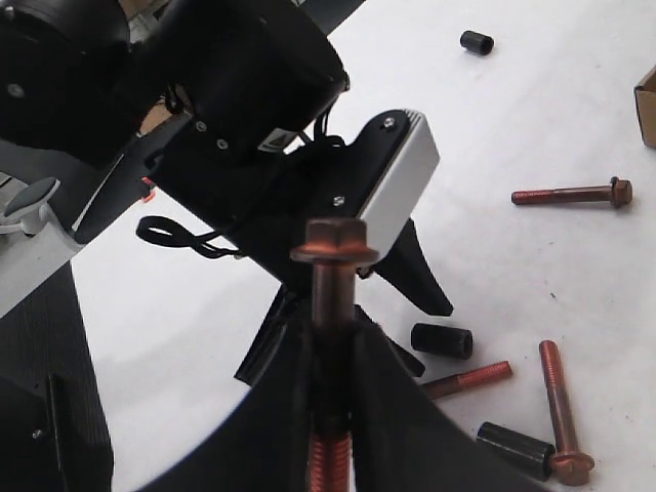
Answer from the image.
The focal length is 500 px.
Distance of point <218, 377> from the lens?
Approximately 382 mm.
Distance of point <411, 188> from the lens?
Approximately 215 mm.
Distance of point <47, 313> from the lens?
Approximately 575 mm.
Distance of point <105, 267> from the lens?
Approximately 578 mm.
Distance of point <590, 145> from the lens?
Approximately 352 mm.
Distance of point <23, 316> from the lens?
Approximately 599 mm.
